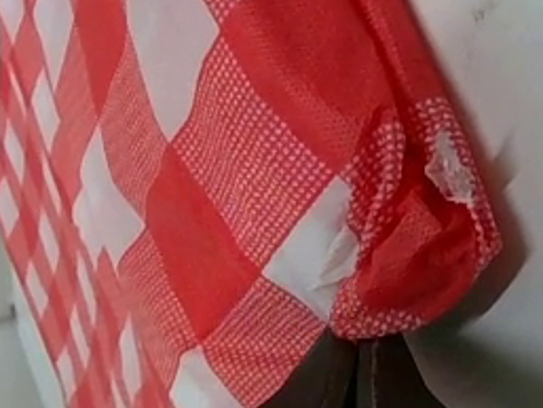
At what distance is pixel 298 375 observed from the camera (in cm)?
11.2

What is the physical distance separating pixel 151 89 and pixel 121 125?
27 millimetres

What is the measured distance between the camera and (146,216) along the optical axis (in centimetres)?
19.0

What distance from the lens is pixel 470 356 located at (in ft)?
0.440

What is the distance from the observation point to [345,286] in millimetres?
127

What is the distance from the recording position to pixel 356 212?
0.398 feet

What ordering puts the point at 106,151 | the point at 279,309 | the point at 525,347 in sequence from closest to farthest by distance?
the point at 525,347
the point at 279,309
the point at 106,151

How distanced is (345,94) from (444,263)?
2.8 centimetres

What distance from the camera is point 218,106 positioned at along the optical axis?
0.468 ft

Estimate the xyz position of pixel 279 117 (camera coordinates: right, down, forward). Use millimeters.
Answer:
(2, -13, 128)

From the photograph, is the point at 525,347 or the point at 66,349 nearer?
the point at 525,347

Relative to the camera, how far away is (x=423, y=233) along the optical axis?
0.116 m

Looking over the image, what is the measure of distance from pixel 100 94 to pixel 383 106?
0.351 feet

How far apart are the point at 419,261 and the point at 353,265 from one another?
0.039ft

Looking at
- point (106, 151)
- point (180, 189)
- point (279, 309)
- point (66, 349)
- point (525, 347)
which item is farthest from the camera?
point (66, 349)

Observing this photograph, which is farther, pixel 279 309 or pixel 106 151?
pixel 106 151

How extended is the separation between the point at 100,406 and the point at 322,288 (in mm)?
301

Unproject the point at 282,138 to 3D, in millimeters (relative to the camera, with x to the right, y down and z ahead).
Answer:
(2, -10, 129)

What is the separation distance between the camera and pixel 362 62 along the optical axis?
122mm

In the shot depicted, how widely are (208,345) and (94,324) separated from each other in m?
0.209

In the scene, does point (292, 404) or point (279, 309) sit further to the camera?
point (279, 309)

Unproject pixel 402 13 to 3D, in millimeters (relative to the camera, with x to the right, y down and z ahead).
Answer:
(20, -28, 124)

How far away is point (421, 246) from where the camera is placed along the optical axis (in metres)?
0.116
